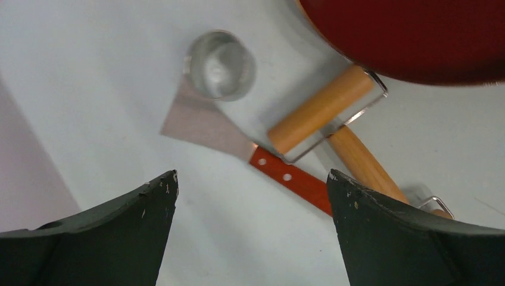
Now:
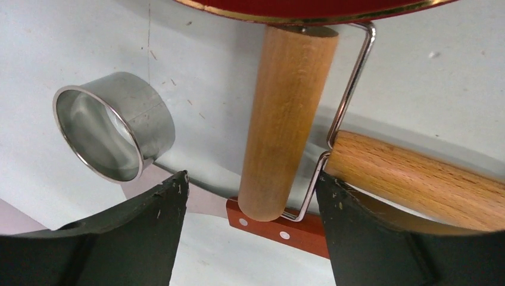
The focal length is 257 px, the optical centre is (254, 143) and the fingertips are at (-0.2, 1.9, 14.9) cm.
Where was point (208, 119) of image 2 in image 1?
[277, 91]
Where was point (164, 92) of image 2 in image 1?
[261, 66]
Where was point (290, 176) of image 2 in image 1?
[307, 133]
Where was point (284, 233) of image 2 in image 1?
[287, 175]
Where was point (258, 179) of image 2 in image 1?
[287, 125]
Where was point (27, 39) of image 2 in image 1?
out of view
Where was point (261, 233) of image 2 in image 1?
[270, 173]
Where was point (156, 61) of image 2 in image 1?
[268, 50]
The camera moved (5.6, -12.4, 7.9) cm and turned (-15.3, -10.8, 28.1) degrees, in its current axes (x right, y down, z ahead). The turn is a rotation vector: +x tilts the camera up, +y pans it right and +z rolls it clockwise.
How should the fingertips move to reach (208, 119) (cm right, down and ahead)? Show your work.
Same point in image 1: (277, 91)
Lens distortion: small
With the camera's turn undone = (277, 91) rotated by (15.3, 10.8, -28.1) degrees = (281, -4)
Parallax in y = -4 - 119 = -123 px
Pixels from centre = -4 - 143 = -147 px
Depth = (focal length * move down - pixels from centre * move ahead) / parallax = (257 * (-12.4) - (-147) * 7.9) / (-123) = (-3186.8 - (-1161.3)) / (-123) = -2025.5 / (-123) = 16.5 cm
Right of the camera = (x - centre x) * depth / focal length = (208 - 254) * 16.5 / 257 = -3.0 cm
Down from the camera = (y - centre y) * depth / focal length = (119 - 143) * 16.5 / 257 = -1.5 cm
From the fingertips = (right, down, depth) - fingertips = (-3.0, -1.5, 16.5) - (-0.2, 1.9, 14.9) = (-2.8, -3.4, 1.6) cm
Between the fingers? no
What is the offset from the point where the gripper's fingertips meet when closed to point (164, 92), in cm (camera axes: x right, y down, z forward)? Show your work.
Same point in image 1: (261, 66)
Lens distortion: small
With the camera's turn undone = (261, 66) rotated by (15.3, 10.8, -28.1) degrees = (252, -21)
Parallax in y = -21 - 92 = -113 px
Pixels from centre = -21 - 143 = -164 px
Depth = (focal length * move down - pixels from centre * move ahead) / parallax = (257 * (-12.4) - (-164) * 7.9) / (-113) = (-3186.8 - (-1295.6)) / (-113) = -1891.2 / (-113) = 16.7 cm
Right of the camera = (x - centre x) * depth / focal length = (164 - 254) * 16.7 / 257 = -5.8 cm
Down from the camera = (y - centre y) * depth / focal length = (92 - 143) * 16.7 / 257 = -3.3 cm
From the fingertips = (right, down, depth) - fingertips = (-5.8, -3.3, 16.7) - (-0.2, 1.9, 14.9) = (-5.6, -5.2, 1.8) cm
Between the fingers? no
